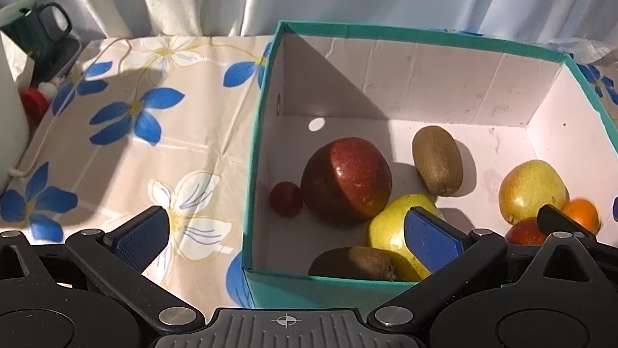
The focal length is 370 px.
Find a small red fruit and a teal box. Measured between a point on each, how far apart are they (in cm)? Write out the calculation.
Small red fruit: at (285, 199), depth ≈ 27.6 cm
Teal box: at (257, 140), depth ≈ 21.2 cm
Gap in the image plane ≈ 5.1 cm
Depth gap = 27.6 − 21.2 = 6.4 cm
Straight-line distance = √(gap in the image plane² + depth gap²) = √(5.1² + 6.4²) = 8.2 cm
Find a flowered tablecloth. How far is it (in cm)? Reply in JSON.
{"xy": [147, 140], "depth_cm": 34.4}
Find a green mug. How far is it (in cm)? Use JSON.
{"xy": [39, 27], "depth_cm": 40.3}
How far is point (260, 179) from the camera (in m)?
0.22
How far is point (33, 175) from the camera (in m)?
0.31
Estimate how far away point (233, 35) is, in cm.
46.7
